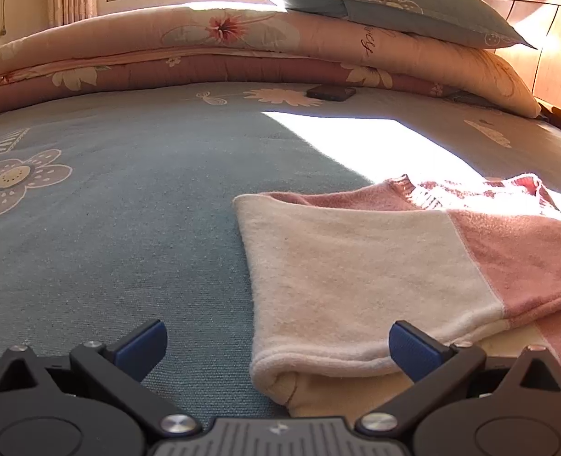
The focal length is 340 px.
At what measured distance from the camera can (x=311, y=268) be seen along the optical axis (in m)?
0.197

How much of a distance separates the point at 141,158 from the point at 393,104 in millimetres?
515

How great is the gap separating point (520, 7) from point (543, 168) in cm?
107.8

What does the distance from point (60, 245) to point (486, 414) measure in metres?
0.263

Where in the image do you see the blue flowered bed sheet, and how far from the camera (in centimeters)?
(98, 226), 23.9 centimeters

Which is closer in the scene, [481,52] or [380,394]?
[380,394]

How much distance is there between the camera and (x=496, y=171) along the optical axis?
1.253 ft

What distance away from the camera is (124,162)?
341mm

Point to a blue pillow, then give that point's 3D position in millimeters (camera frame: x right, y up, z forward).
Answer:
(397, 6), at (275, 525, 650)

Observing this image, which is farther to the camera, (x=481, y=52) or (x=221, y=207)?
(x=481, y=52)

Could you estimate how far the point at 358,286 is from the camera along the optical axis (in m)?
0.191

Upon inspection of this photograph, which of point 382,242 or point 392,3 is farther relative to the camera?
point 392,3

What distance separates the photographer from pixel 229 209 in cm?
26.5

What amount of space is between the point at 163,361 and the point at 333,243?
127 mm

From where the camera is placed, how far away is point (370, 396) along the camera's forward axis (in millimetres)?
135

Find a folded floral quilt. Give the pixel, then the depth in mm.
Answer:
[189, 55], 706 mm

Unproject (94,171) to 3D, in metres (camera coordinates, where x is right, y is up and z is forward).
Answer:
(-0.195, 0.061, 0.321)

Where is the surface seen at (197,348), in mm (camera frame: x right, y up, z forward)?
(-41, -59, 157)

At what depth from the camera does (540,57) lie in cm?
83.6

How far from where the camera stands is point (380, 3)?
64.7cm
